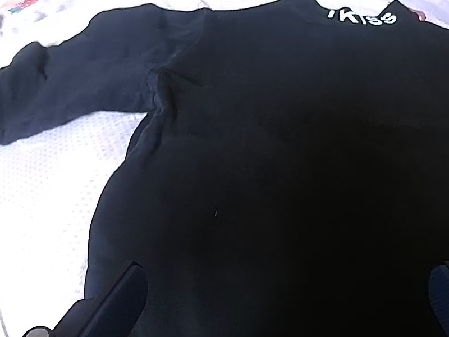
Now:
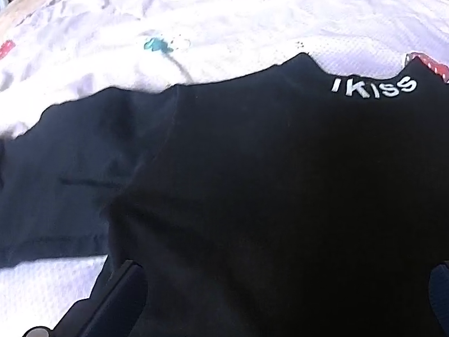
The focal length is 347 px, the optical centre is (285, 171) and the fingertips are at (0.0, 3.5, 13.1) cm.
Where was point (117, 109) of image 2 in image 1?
[155, 18]
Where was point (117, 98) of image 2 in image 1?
[155, 11]
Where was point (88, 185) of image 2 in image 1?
[133, 63]
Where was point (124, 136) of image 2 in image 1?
[162, 35]
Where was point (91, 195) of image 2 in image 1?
[137, 69]
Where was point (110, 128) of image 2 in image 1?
[150, 29]
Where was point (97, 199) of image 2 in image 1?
[142, 71]
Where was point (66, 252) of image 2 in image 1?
[113, 106]
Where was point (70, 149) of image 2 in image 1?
[116, 41]
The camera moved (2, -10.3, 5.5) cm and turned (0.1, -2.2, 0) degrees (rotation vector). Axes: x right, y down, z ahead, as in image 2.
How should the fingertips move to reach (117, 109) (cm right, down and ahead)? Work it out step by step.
In image 1: (155, 18)
Lens distortion: too large to triangulate
Estimated depth ≈ 25.8 cm
Right of the camera ≈ -13.9 cm
Down from the camera ≈ -5.1 cm
From the fingertips = (right, down, depth) − fingertips = (-13.9, -5.1, 25.8) − (0.0, 3.5, 13.1) = (-13.9, -8.6, 12.7) cm
Between the fingers? no
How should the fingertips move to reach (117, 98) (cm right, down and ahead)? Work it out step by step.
In image 1: (155, 11)
Lens distortion: too large to triangulate
Estimated depth ≈ 26.4 cm
Right of the camera ≈ -14.2 cm
Down from the camera ≈ -6.2 cm
From the fingertips = (right, down, depth) − fingertips = (-14.2, -6.2, 26.4) − (0.0, 3.5, 13.1) = (-14.2, -9.7, 13.3) cm
Between the fingers? no
